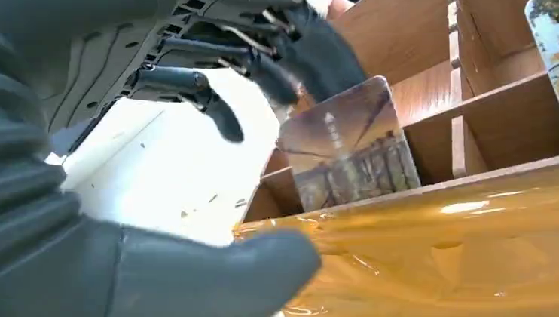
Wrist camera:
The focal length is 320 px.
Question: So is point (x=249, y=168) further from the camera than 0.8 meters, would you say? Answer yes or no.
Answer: no

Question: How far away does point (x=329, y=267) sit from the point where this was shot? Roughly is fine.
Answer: 0.12 meters

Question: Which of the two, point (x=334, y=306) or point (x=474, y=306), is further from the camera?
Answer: point (x=334, y=306)

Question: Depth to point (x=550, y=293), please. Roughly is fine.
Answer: 0.08 meters

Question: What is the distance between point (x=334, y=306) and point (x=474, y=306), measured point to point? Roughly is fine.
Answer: 0.06 meters

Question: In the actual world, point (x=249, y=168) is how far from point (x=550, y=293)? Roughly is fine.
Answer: 0.46 meters

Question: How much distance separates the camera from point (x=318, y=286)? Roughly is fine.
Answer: 0.13 meters

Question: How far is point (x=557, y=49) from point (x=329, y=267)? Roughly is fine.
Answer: 0.10 meters

